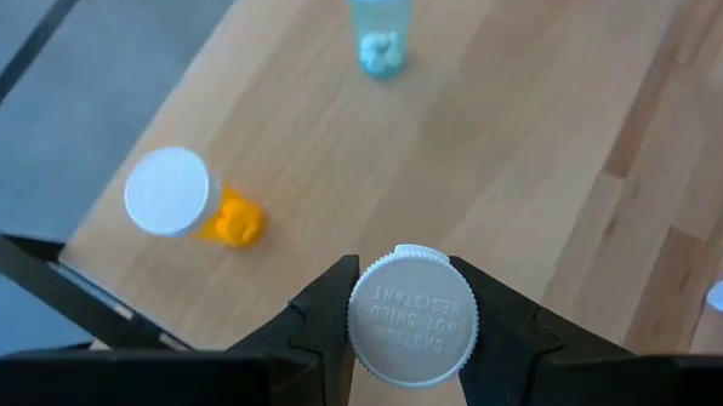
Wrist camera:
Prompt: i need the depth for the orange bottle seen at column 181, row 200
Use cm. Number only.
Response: 11.8

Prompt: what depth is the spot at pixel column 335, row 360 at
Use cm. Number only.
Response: 6.6

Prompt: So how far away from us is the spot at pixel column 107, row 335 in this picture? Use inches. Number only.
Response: 5.4

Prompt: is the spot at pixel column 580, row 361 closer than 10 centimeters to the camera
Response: Yes.

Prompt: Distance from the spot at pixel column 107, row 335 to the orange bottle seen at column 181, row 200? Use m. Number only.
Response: 0.062

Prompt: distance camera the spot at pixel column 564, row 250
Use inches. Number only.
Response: 6.5

